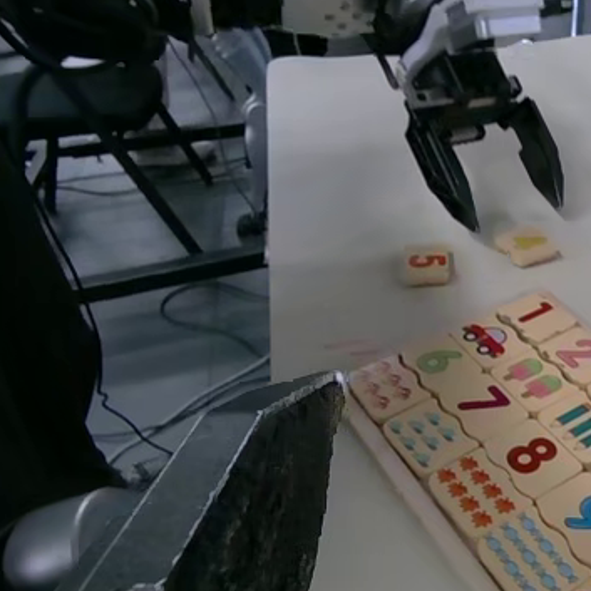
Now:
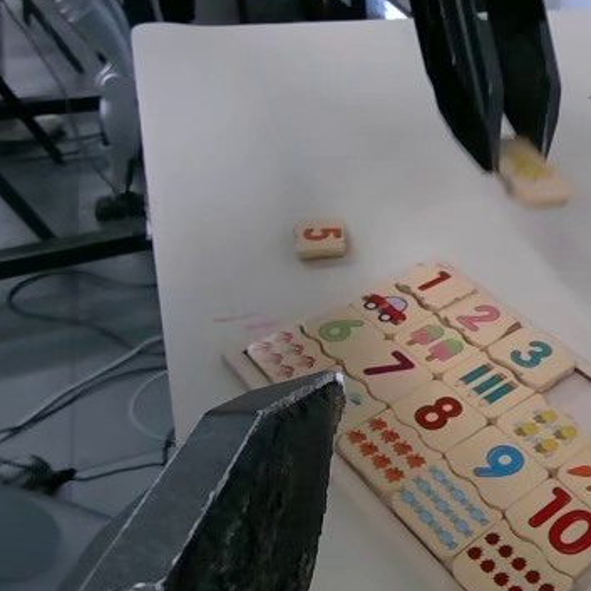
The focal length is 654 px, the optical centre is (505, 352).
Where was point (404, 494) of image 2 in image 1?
[490, 541]
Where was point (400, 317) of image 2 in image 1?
[499, 349]
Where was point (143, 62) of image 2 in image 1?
[274, 95]
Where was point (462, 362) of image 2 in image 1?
[560, 401]
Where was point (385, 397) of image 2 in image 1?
[478, 435]
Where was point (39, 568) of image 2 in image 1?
hidden
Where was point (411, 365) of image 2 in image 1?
[506, 402]
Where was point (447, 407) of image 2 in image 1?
[541, 449]
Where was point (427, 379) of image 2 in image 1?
[522, 417]
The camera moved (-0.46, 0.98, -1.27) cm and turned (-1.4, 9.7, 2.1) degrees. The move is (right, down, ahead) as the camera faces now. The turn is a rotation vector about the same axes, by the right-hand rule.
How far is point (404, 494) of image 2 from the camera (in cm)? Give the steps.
Match in image 1: (490, 541)
Lens distortion: small
Without the rotation = (490, 541) rotated by (1.4, -9.7, -2.1) degrees = (385, 529)
Shift in y = 529 − 494 = 35 px
Pixels from centre = 529 − 352 = 177 px
Depth = (focal length × move down − pixels from centre × move ahead) ÷ shift = (654 × 0.98 − 177 × (-1.27)) ÷ 35 = (640.92 − (-224.79)) ÷ 35 = 865.71 ÷ 35 = 24.7 cm
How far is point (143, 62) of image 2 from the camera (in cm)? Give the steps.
Match in image 1: (274, 95)
Lens distortion: too large to triangulate
Depth ≈ 58.0 cm
